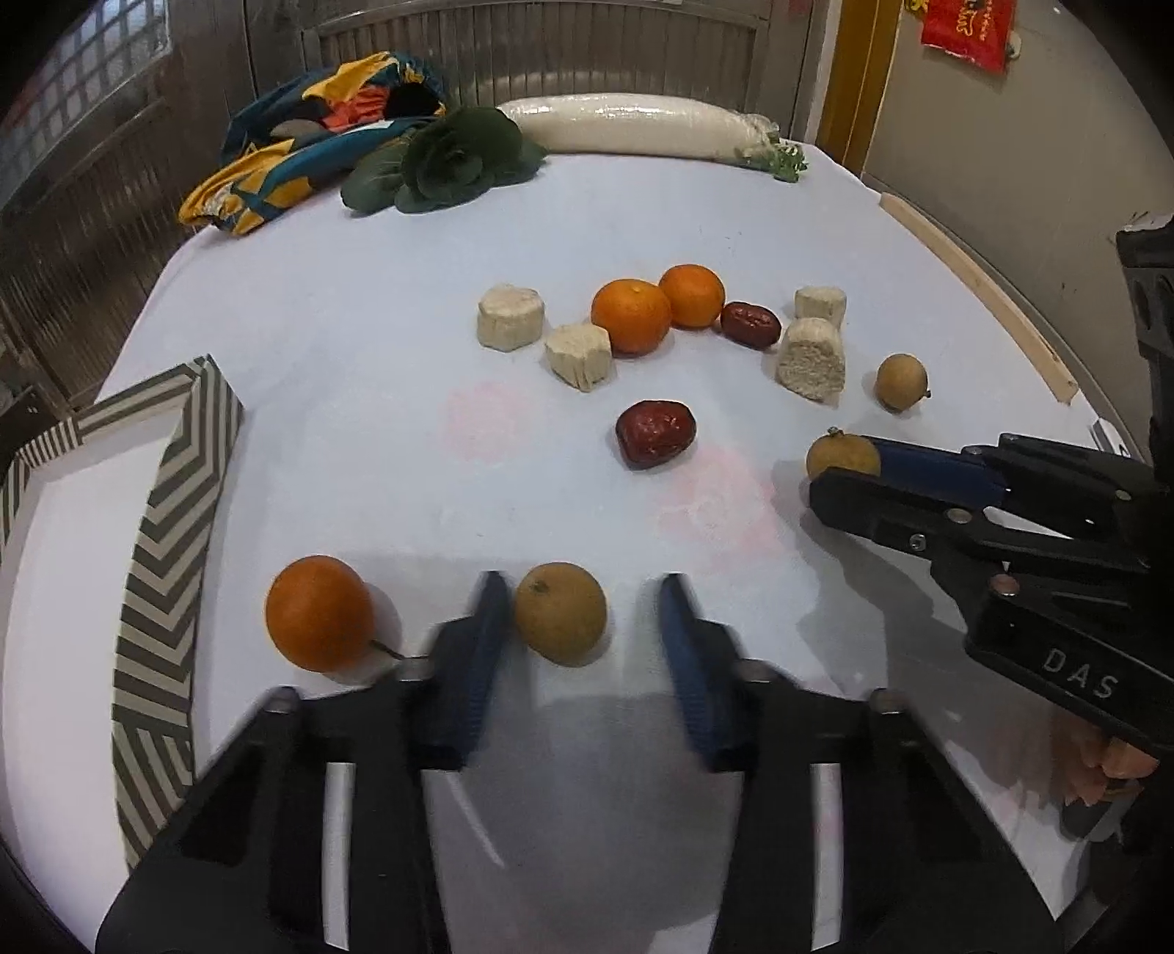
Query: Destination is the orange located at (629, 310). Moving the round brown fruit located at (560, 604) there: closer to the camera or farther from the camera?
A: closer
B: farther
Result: B
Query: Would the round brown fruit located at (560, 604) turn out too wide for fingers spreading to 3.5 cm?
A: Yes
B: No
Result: B
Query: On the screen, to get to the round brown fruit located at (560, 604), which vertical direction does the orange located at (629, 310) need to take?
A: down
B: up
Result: A
